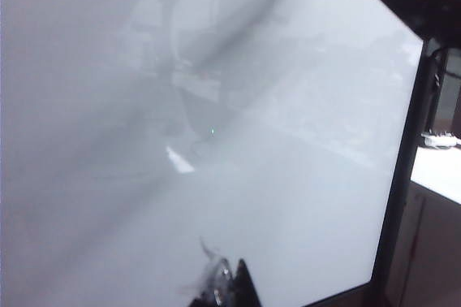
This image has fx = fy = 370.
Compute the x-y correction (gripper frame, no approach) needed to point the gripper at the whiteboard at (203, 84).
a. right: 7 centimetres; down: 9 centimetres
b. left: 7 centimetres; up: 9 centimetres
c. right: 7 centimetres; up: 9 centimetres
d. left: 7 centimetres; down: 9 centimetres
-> d
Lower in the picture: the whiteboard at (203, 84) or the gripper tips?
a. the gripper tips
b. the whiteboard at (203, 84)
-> a
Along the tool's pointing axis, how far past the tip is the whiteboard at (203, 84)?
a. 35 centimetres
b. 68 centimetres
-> a
